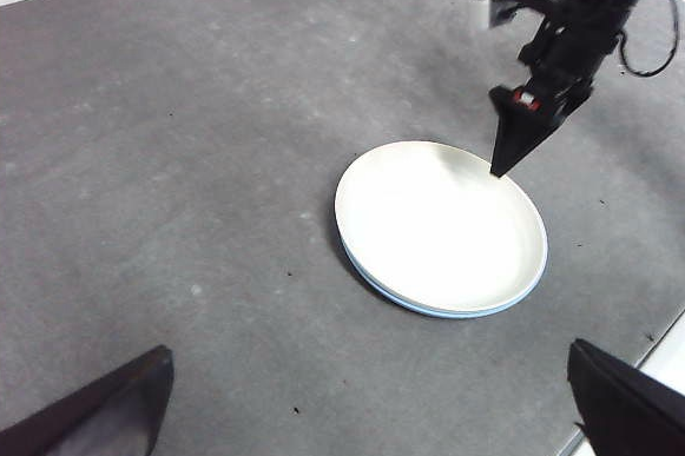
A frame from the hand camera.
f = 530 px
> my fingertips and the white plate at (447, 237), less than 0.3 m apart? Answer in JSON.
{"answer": false}
